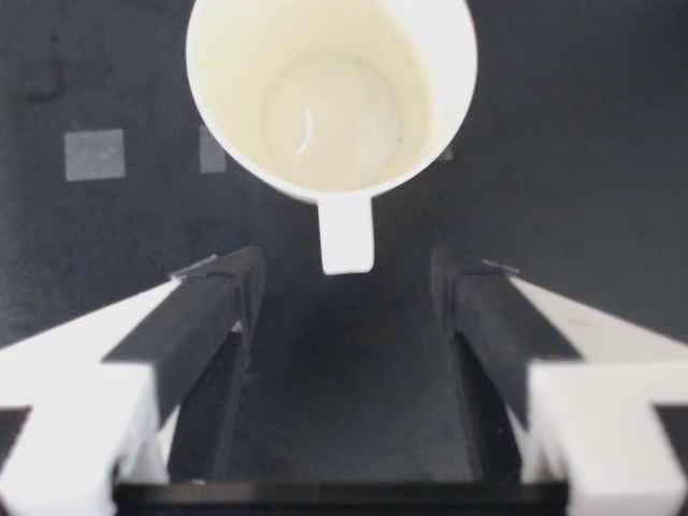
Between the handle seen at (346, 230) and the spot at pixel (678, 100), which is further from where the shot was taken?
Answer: the spot at pixel (678, 100)
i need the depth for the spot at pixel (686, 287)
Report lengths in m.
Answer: ~0.274 m
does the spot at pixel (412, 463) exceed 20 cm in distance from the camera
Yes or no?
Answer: yes
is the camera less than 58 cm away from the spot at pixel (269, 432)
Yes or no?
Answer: yes
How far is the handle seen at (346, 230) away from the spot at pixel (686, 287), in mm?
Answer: ~157 mm
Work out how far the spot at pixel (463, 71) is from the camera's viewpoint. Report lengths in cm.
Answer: ~20.3 cm
